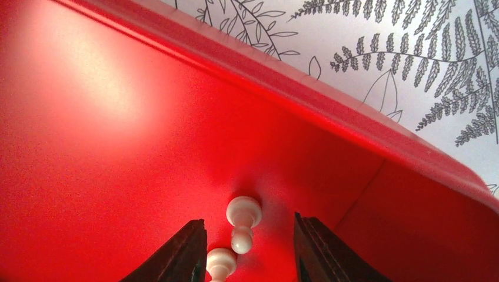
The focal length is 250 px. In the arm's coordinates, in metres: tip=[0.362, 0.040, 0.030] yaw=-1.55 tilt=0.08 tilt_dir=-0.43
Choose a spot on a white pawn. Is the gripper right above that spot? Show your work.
White pawn: at (243, 214)
Spot straight below the gripper: (255, 212)
Error right in the image ≈ -0.005 m
Error up in the image ≈ -0.001 m
Image right, in the arm's axes = (cos(yaw), sin(yaw)) = (cos(-1.55), sin(-1.55)) = (0.021, -1.000)
Image up, in the arm's axes = (-sin(yaw), cos(yaw)) = (1.000, 0.021)
Move = error right × image right + error up × image up = -0.005 × (0.021, -1.000) + (-0.001) × (1.000, 0.021) = (-0.001, 0.005) m
Goal = tip + move = (0.362, 0.040) + (-0.001, 0.005) = (0.361, 0.045) m
Distance to move = √((-0.001)² + 0.005²) = 0.005 m
Lined up (within 0.02 m)? 0.005 < 0.02, so yes
